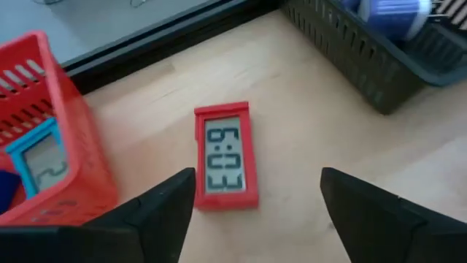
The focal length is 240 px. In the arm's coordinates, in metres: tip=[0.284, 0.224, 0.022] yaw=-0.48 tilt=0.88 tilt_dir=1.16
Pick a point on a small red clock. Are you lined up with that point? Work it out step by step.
Small red clock: pixel (227, 155)
Where the gripper would land, going straight down: (257, 186)
Offset right in the picture ≈ -0.017 m
Offset up in the picture ≈ 0.019 m
Picture right, in the arm's axes = (cos(yaw), sin(yaw)) = (cos(-0.48), sin(-0.48)) = (0.887, -0.462)
Picture up, in the arm's axes = (-sin(yaw), cos(yaw)) = (0.462, 0.887)
Move = offset right * picture right + offset up * picture up = -0.017 * (0.887, -0.462) + 0.019 * (0.462, 0.887) = (-0.006, 0.025) m
Goal = tip + move = (0.284, 0.224) + (-0.006, 0.025) = (0.278, 0.249) m
Length of the move = sqrt((-0.006)^2 + 0.025^2) = 0.026 m
Lined up (within 0.02 m)? 0.026 >= 0.02, so no
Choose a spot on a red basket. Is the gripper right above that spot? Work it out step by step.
Red basket: pixel (44, 109)
Where the gripper would land, going straight down: (257, 186)
Offset right in the picture ≈ -0.145 m
Offset up in the picture ≈ 0.058 m
Picture right, in the arm's axes = (cos(yaw), sin(yaw)) = (cos(-0.48), sin(-0.48)) = (0.887, -0.462)
Picture up, in the arm's axes = (-sin(yaw), cos(yaw)) = (0.462, 0.887)
Move = offset right * picture right + offset up * picture up = -0.145 * (0.887, -0.462) + 0.058 * (0.462, 0.887) = (-0.102, 0.118) m
Goal = tip + move = (0.284, 0.224) + (-0.102, 0.118) = (0.182, 0.342) m
Length of the move = sqrt((-0.102)^2 + 0.118^2) = 0.156 m
Lined up (within 0.02 m)? 0.156 >= 0.02, so no
